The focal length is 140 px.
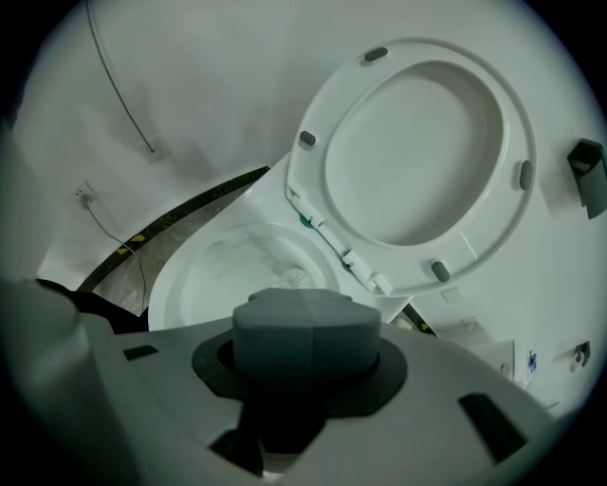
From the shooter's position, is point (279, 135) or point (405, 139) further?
point (279, 135)

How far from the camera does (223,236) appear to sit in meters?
0.293

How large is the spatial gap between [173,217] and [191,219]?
0.325 ft

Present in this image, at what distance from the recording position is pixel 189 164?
1.642ft

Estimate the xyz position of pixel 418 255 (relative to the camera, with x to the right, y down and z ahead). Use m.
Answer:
(0.182, 0.024, 0.189)

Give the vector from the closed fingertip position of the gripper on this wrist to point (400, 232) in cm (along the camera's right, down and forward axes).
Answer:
(17.3, -6.8, 11.0)

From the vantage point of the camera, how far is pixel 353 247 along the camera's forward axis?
0.919ft

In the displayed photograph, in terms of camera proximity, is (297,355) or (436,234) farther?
(436,234)

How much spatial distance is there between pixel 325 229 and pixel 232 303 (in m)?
0.315

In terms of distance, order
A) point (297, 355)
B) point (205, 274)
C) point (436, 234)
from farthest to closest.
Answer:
point (205, 274) → point (436, 234) → point (297, 355)

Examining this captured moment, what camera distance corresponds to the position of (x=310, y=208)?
305 millimetres

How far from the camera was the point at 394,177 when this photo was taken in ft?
0.656

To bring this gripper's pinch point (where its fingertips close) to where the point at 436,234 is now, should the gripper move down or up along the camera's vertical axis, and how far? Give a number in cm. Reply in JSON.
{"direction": "up", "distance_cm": 6.1}

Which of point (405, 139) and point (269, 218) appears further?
point (269, 218)

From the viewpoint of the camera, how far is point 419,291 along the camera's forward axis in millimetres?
201

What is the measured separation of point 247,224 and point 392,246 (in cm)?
29.1

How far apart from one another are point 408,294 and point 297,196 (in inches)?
11.77

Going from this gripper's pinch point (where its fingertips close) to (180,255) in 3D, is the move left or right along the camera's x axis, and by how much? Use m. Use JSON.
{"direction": "left", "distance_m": 0.236}

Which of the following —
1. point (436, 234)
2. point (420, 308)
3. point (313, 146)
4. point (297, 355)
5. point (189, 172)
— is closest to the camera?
point (297, 355)

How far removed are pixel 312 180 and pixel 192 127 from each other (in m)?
0.581

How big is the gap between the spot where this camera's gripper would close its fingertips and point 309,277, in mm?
269

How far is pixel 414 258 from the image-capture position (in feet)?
0.639

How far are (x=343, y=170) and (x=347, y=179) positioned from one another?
18mm

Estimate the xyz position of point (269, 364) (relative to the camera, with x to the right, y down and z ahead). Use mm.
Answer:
(-13, 49, 46)

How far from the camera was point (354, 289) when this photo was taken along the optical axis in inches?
11.33

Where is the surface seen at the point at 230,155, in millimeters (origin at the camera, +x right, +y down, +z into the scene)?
(-380, -450, 639)

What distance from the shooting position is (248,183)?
2.911ft
